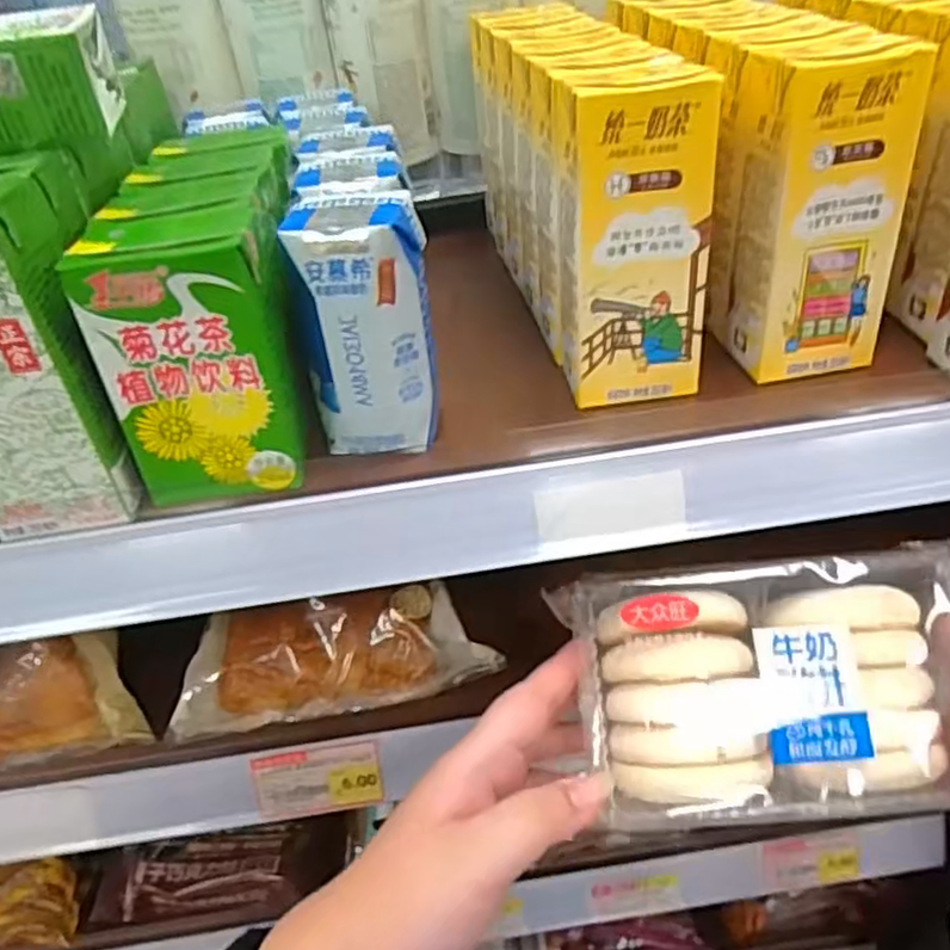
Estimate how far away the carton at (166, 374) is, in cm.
32.0
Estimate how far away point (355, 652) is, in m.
0.407
